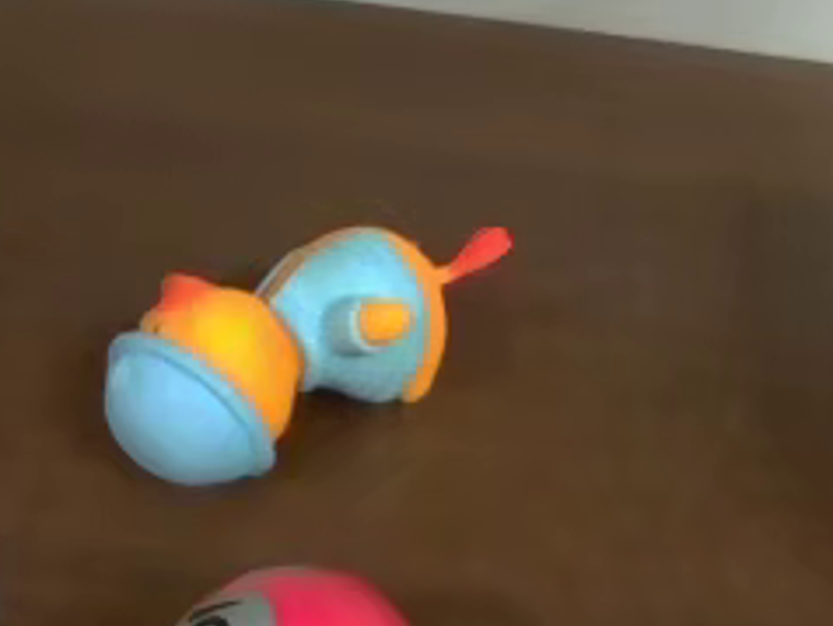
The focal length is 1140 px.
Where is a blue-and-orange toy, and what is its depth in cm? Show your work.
Location: (337, 330)
Edge pixels: (107, 403), (442, 314)
Size in pixels = √((442 - 107)² + (403 - 314)²) = 347 px
Actual size ≈ 9.8 cm
Distance from the camera = focal length × actual size / size in pixels = 1140 × 9.8 / 347 = 32.2 cm
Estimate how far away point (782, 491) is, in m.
0.346
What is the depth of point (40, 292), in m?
0.387
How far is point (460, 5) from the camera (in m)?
0.632
